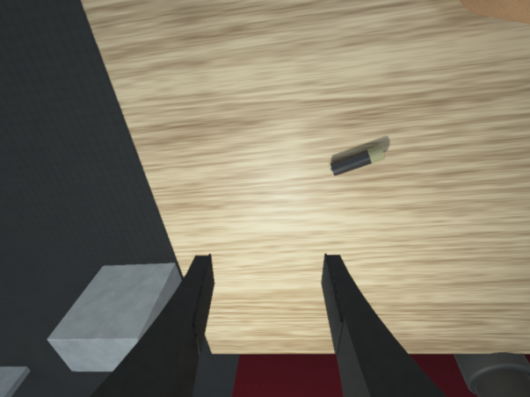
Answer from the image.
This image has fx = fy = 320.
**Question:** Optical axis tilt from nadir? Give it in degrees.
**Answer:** 31

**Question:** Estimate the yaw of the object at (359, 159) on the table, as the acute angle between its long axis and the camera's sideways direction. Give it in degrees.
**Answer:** 25

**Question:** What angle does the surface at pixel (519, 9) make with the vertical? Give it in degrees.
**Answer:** 1

